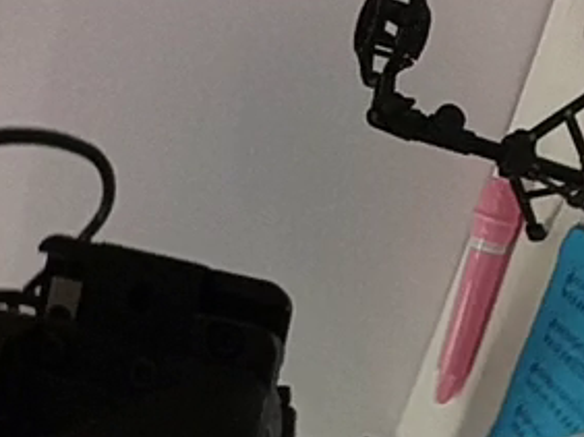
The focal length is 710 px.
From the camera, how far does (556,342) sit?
0.541 m

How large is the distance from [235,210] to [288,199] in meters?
0.057

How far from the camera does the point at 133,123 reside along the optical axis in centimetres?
70.3

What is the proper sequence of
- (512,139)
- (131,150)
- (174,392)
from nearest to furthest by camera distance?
(174,392), (512,139), (131,150)

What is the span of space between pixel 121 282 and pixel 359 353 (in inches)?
26.08

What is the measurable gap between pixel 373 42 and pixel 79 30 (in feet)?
1.024

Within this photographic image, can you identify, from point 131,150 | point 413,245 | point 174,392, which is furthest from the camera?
point 413,245

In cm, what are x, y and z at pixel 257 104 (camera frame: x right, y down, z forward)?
(-3.5, -11.4, 71.0)

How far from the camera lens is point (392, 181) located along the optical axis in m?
0.746

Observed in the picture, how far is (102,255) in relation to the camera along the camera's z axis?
166 millimetres

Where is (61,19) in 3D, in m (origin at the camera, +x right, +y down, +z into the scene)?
(-0.231, -0.196, 0.667)

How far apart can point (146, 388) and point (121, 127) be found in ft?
1.964

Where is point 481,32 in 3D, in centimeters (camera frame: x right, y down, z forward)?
(19.2, -19.6, 70.7)

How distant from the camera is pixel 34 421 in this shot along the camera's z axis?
0.428 feet

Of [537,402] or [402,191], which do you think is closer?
[537,402]

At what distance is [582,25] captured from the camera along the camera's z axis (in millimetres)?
624

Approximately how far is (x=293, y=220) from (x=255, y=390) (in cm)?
61.3

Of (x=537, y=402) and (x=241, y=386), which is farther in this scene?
(x=537, y=402)

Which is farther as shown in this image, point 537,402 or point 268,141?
point 268,141

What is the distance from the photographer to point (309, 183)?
2.423 ft

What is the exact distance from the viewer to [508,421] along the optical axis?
0.583m

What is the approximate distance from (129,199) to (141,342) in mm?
590

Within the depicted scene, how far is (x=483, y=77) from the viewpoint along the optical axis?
28.39 inches
